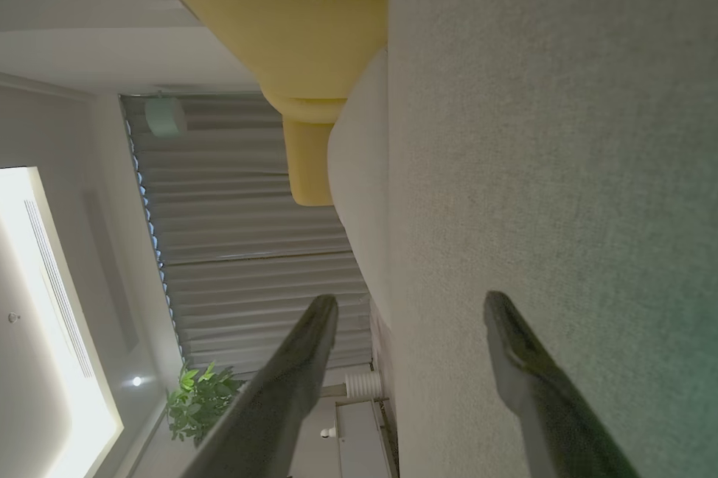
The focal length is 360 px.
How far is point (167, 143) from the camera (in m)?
3.27
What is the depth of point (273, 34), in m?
0.63
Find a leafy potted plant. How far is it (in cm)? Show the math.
Position in the image: (200, 401)
Endpoints: (172, 438), (215, 373)
Size in the image = sqrt((215 - 172)**2 + (438 - 373)**2) = 78 px
Actual size ~ 65.4 cm
Depth = focal length * actual size / size in the image = 360 * 65.4 / 78 = 301.8 cm
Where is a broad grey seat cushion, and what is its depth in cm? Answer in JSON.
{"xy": [632, 119], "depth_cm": 9.5}
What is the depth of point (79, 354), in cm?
274.3
